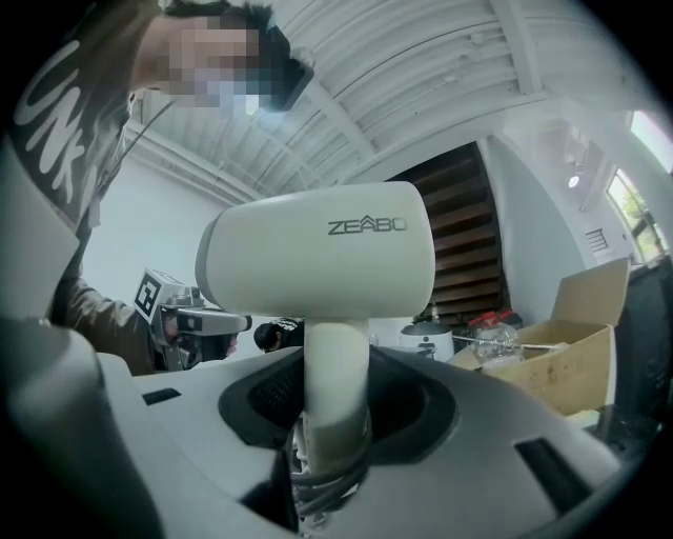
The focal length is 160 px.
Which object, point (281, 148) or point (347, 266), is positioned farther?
point (281, 148)

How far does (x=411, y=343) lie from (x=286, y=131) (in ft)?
7.951

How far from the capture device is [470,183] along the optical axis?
1.254m

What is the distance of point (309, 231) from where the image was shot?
0.227ft

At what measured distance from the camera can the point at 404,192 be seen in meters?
0.071

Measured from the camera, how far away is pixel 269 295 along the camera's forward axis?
75mm

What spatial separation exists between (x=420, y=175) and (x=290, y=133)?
1.411m

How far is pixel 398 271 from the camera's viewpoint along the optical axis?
6.5cm

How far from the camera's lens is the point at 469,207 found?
1.412 m

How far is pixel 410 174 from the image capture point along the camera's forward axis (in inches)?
60.77

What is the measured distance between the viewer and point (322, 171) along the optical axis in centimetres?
168.7

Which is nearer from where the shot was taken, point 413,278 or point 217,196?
point 413,278

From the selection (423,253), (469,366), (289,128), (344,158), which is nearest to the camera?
(423,253)

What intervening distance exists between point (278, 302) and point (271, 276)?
15 millimetres

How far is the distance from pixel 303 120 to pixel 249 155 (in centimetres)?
75.8

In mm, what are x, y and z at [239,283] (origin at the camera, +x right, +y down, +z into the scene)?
(-50, 8, 74)

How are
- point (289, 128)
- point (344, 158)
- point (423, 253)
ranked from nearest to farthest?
point (423, 253), point (289, 128), point (344, 158)

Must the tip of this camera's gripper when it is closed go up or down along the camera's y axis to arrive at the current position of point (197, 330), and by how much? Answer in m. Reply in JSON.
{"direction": "down", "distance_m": 0.026}

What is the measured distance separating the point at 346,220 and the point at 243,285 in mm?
60

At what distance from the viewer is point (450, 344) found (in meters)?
1.229

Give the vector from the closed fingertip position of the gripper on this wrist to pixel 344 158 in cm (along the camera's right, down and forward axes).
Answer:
(8.4, -123.9, 142.0)

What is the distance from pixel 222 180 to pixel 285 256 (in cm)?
208.0

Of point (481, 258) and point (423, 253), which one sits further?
point (481, 258)

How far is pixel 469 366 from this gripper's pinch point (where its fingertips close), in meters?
0.794

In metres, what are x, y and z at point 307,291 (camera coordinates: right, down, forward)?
(-0.014, 0.011, 0.072)

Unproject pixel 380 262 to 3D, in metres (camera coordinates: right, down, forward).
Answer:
(0.018, -0.002, 0.065)

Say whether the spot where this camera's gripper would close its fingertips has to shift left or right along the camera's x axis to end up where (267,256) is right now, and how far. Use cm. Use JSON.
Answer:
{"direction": "left", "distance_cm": 2.5}
